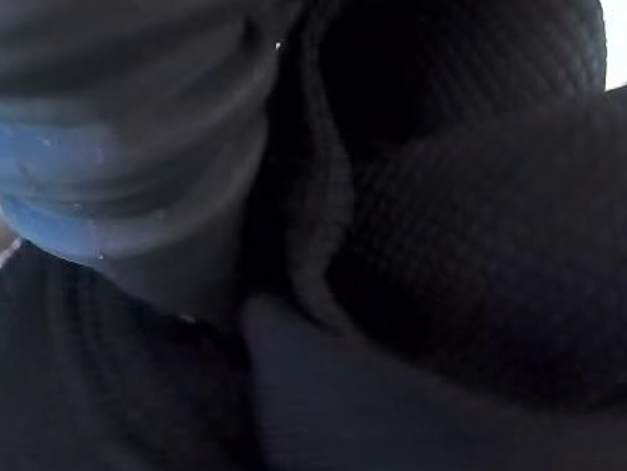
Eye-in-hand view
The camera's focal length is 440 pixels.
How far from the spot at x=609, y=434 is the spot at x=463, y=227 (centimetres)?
3.7 cm

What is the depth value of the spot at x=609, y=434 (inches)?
2.4 in

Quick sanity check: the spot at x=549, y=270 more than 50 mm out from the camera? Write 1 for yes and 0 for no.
1

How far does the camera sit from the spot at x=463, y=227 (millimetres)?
78 mm

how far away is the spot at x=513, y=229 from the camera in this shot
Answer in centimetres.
7.5 cm

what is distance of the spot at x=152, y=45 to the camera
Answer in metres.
0.055 m

